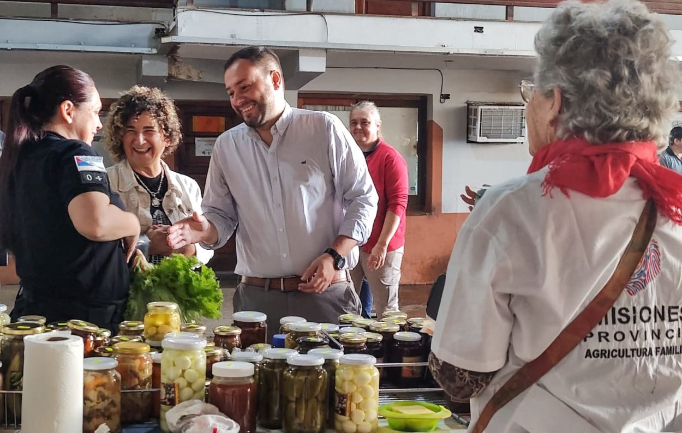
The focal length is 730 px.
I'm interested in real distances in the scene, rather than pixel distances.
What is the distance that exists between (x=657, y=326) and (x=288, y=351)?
33.2 inches

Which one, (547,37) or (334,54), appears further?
(334,54)

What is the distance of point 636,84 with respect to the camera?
1329mm

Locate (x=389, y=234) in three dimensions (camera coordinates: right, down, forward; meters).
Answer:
(0.32, 0.12, 4.73)

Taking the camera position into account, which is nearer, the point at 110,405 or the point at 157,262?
the point at 110,405

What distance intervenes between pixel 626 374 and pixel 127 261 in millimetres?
1672

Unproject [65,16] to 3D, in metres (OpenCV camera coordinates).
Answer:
(-3.05, -2.21, 8.06)

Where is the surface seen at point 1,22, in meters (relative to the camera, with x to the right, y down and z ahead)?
(-3.39, -1.94, 7.28)

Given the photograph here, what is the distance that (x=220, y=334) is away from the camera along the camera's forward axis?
2.04 metres

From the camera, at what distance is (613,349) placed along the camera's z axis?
4.44 feet

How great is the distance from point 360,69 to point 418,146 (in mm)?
1226

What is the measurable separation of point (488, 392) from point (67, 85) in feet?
5.40

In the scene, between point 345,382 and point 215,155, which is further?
point 215,155

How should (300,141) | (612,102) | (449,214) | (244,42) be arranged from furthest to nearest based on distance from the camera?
(449,214), (244,42), (300,141), (612,102)

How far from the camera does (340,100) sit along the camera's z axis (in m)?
8.91

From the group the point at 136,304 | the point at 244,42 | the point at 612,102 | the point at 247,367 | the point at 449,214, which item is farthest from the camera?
the point at 449,214

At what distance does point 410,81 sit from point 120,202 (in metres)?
6.99

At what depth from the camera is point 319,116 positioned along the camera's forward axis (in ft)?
9.80

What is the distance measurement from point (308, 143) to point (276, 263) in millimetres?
503

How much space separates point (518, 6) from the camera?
8.75 meters

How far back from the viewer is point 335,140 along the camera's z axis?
2932 mm

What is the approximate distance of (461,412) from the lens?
74.9 inches

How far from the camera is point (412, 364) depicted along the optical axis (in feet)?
6.41
